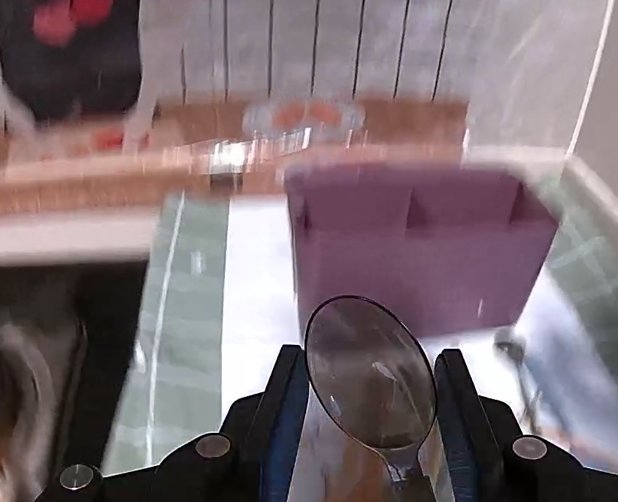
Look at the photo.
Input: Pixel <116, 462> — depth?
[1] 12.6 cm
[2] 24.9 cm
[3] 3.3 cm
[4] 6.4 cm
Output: [2] 24.9 cm
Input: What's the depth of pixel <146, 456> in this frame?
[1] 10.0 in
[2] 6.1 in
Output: [1] 10.0 in
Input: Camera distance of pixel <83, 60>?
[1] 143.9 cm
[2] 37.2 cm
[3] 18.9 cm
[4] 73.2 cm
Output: [2] 37.2 cm
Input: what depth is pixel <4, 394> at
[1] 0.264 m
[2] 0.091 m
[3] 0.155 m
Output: [1] 0.264 m
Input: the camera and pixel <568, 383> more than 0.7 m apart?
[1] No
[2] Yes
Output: [1] No
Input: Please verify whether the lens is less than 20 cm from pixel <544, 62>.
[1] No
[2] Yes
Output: [1] No
